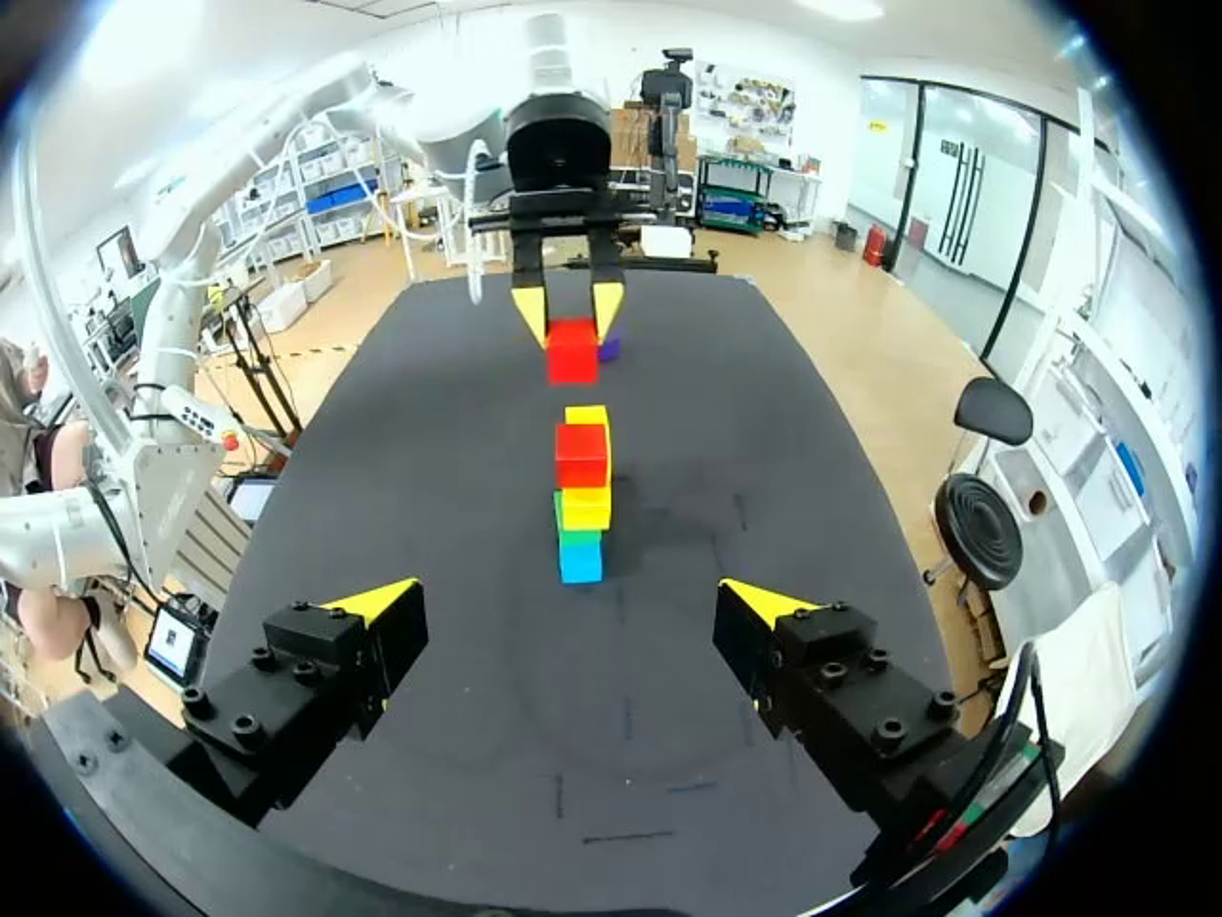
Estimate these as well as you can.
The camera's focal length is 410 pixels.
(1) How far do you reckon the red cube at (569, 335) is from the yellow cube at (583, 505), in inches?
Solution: About 4.2 inches.
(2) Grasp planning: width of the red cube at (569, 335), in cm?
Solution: Close to 3.0 centimetres.
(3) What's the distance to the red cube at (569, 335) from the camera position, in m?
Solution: I'd say 0.244 metres.
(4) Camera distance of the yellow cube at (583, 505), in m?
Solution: That's 0.254 metres.
